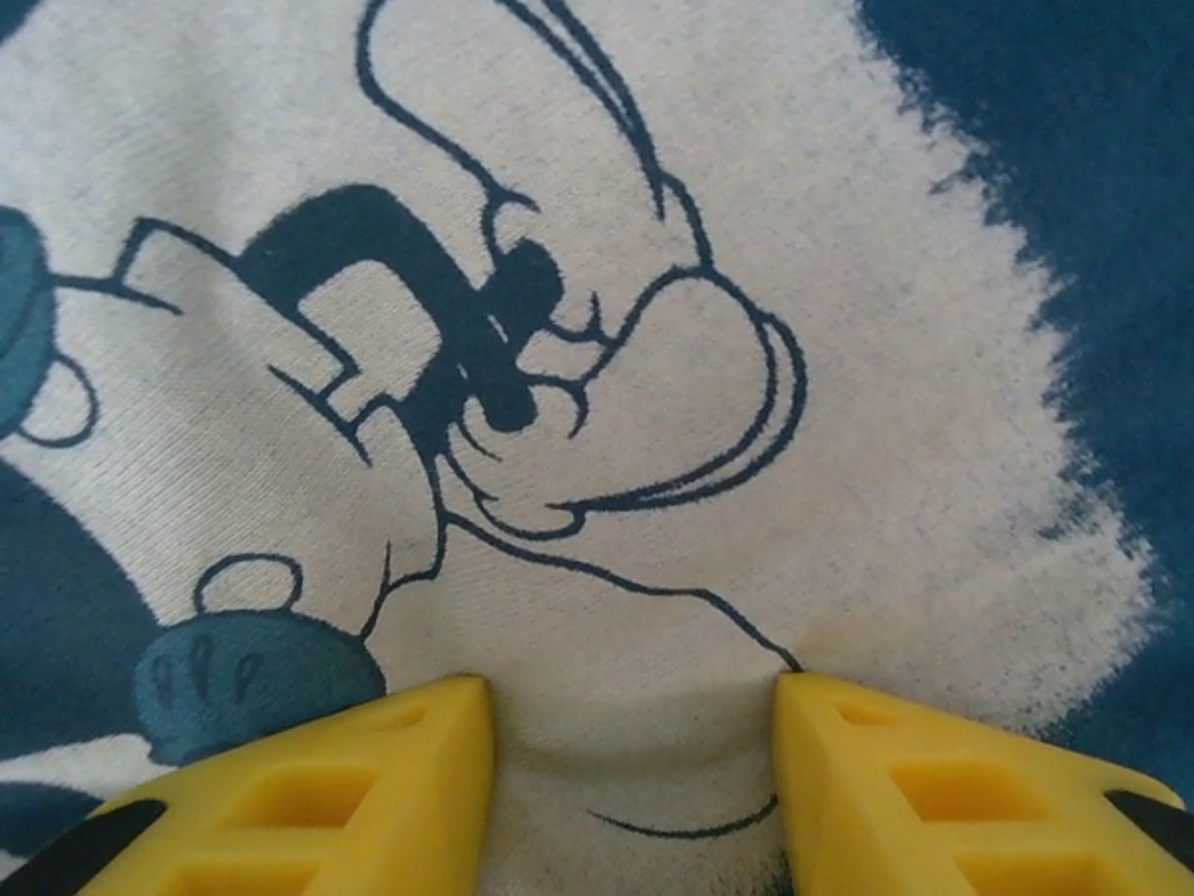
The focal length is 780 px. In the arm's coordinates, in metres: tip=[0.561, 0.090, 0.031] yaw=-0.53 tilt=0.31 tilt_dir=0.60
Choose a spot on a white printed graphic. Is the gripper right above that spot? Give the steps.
White printed graphic: pixel (540, 381)
Where the gripper would land: (632, 716)
Offset right in the image ≈ -0.010 m
Offset up in the image ≈ 0.042 m
Image right, in the arm's axes = (cos(yaw), sin(yaw)) = (cos(-0.53), sin(-0.53)) = (0.863, -0.506)
Image up, in the arm's axes = (-sin(yaw), cos(yaw)) = (0.506, 0.863)
Move = offset right · image right + offset up · image up = -0.010 · (0.863, -0.506) + 0.042 · (0.506, 0.863) = (0.013, 0.041) m
New position = tip + move = (0.561, 0.090) + (0.013, 0.041) = (0.574, 0.131) m
Length of the move = √(0.013² + 0.041²) = 0.043 m
Lined up (within 0.02 m)? 0.043 ≥ 0.02, so no
